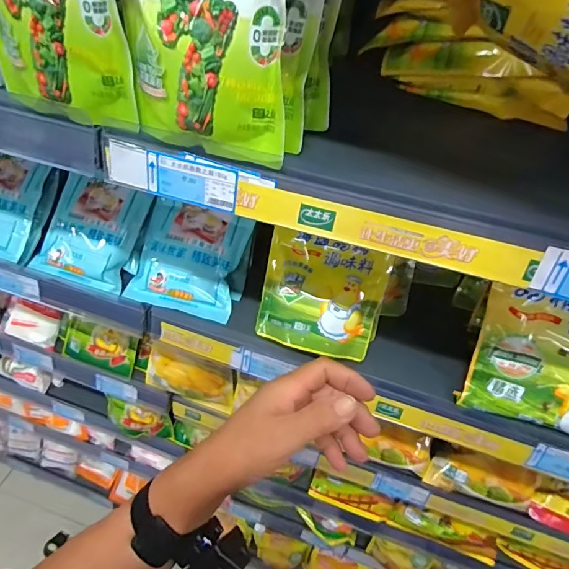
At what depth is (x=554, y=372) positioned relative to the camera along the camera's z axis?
448 millimetres

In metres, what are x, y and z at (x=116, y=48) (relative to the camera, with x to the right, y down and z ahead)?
(-0.132, -0.186, 0.329)

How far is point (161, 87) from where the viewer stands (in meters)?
0.326

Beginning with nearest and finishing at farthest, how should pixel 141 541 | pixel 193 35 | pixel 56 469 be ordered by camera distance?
1. pixel 193 35
2. pixel 141 541
3. pixel 56 469

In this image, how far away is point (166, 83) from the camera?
1.054ft

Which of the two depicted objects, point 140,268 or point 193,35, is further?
point 140,268

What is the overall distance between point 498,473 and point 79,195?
28.19 inches

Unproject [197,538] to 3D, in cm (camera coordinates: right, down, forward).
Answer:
(-7.2, 20.9, 34.4)

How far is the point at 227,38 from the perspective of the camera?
0.286 metres

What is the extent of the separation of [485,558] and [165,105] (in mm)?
873

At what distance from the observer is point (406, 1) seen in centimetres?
39.9

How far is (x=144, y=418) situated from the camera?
2.728 feet

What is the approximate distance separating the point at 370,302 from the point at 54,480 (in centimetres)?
133.8

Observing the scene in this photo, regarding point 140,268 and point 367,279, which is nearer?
point 367,279

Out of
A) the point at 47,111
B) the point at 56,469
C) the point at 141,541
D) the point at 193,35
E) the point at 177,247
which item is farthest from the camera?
the point at 56,469

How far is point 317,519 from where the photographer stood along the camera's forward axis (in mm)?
948

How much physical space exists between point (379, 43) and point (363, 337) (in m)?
0.321

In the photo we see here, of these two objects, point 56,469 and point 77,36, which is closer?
point 77,36

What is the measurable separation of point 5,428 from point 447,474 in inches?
51.07

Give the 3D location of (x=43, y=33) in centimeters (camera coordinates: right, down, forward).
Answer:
(-18.8, -19.6, 32.6)

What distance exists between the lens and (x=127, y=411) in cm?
82.7

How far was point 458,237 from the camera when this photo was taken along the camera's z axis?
323 millimetres

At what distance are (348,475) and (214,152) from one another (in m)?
0.654
